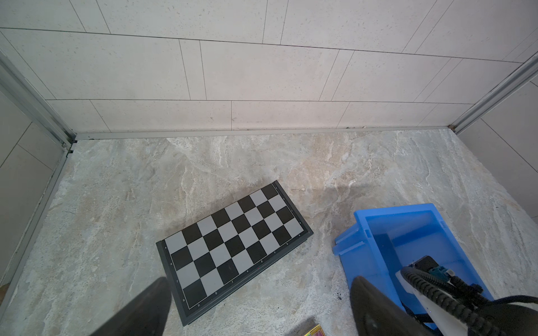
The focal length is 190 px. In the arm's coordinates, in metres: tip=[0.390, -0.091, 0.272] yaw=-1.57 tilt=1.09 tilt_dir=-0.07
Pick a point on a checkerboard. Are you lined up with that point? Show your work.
Checkerboard: at (217, 253)
Going straight down, the gripper lands at: (240, 308)
Offset right in the image ≈ -0.043 m
Offset up in the image ≈ 0.069 m
Image right, in the arm's axes = (cos(yaw), sin(yaw)) = (cos(-1.57), sin(-1.57)) = (0.001, -1.000)
Image up, in the arm's axes = (-sin(yaw), cos(yaw)) = (1.000, 0.001)
Move = offset right × image right + offset up × image up = -0.043 × (0.001, -1.000) + 0.069 × (1.000, 0.001) = (0.069, 0.043) m
New position = tip + move = (0.390, -0.091) + (0.069, 0.043) = (0.459, -0.048) m
Length of the move = √(0.069² + 0.043²) = 0.081 m
Lined up (within 0.02 m)? 0.081 ≥ 0.02, so no
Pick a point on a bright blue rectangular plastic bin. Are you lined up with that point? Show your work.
Bright blue rectangular plastic bin: at (396, 235)
Going straight down, the gripper lands at: (240, 308)
Offset right in the image ≈ 0.312 m
Offset up in the image ≈ 0.113 m
Image right, in the arm's axes = (cos(yaw), sin(yaw)) = (cos(-1.57), sin(-1.57)) = (0.001, -1.000)
Image up, in the arm's axes = (-sin(yaw), cos(yaw)) = (1.000, 0.001)
Move = offset right × image right + offset up × image up = 0.312 × (0.001, -1.000) + 0.113 × (1.000, 0.001) = (0.113, -0.312) m
New position = tip + move = (0.390, -0.091) + (0.113, -0.312) = (0.503, -0.403) m
Length of the move = √(0.113² + (-0.312)²) = 0.332 m
Lined up (within 0.02 m)? 0.332 ≥ 0.02, so no
